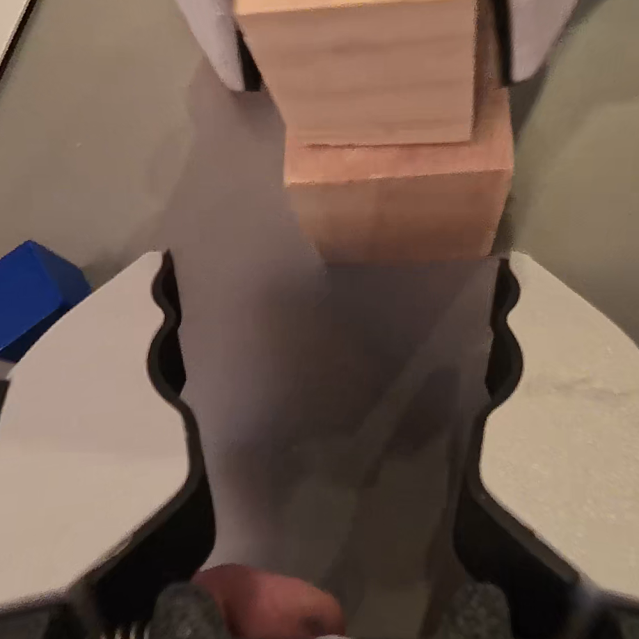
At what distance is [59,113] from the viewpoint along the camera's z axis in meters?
0.208

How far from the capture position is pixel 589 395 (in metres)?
0.084

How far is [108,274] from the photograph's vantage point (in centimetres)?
18.6

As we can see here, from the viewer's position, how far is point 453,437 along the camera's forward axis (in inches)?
6.03

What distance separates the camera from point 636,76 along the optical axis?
0.171 meters

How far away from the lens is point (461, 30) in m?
0.088
